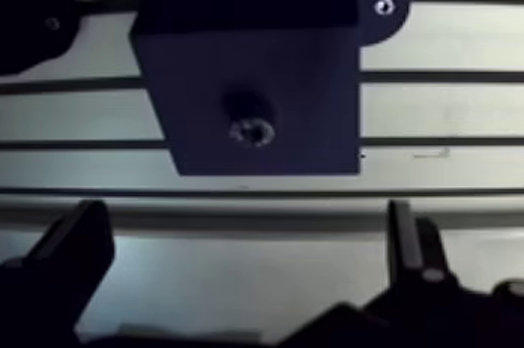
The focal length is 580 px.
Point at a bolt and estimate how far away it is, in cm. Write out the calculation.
Position in the image: (251, 131)
Endpoints: (228, 132), (275, 132)
Span in the image = 275 − 228 = 47 px
Actual span ≈ 1.6 cm
Depth = focal length × actual span ÷ span in the image = 580 × 1.6 ÷ 47 = 19.7 cm
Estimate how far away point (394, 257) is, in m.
0.15
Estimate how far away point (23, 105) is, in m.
0.29
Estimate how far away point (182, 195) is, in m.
0.36
